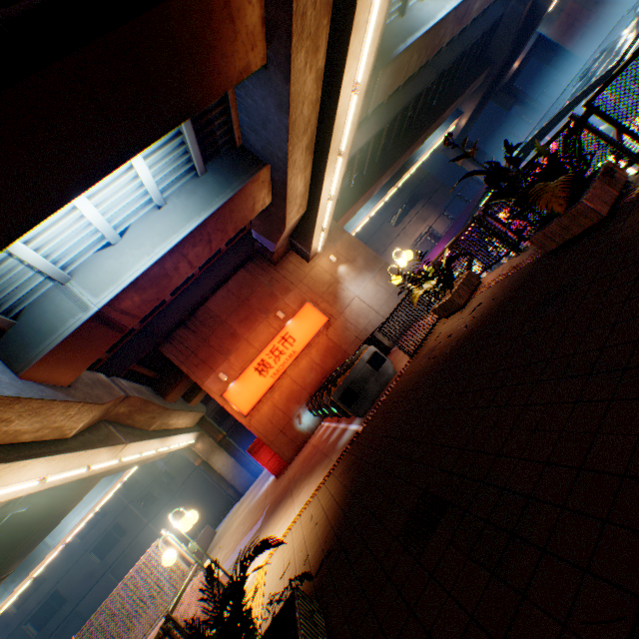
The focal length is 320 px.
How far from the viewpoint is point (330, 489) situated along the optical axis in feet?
21.9

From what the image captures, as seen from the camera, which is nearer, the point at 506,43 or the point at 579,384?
the point at 579,384

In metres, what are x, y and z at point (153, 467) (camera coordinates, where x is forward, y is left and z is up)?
(38.03, 19.79, -17.65)

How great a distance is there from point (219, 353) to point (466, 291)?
41.6 ft

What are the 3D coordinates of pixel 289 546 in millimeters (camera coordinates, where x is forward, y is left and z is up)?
(6395, 609, -4546)

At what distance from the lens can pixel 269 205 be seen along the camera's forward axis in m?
13.4

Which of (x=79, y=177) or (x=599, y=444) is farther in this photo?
(x=79, y=177)

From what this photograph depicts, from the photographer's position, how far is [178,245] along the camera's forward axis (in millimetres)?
10047

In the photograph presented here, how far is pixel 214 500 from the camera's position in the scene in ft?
118

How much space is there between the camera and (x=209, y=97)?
7328 millimetres

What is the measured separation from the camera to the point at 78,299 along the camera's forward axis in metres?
9.09

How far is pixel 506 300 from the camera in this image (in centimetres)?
564

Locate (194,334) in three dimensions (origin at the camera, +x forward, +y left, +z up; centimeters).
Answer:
(1675, 657, -81)

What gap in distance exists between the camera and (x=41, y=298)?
8969 millimetres

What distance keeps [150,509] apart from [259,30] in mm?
43391

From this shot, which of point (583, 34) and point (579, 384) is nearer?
point (579, 384)

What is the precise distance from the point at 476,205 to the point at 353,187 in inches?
358

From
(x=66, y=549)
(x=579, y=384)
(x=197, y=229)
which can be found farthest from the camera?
(x=66, y=549)

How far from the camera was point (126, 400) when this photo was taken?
14.7 meters

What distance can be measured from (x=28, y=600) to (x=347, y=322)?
4330 centimetres

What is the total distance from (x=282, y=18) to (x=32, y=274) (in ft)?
28.4

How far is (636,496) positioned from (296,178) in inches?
468

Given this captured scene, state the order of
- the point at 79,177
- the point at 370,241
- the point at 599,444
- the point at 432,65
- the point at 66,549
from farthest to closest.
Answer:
1. the point at 370,241
2. the point at 66,549
3. the point at 432,65
4. the point at 79,177
5. the point at 599,444
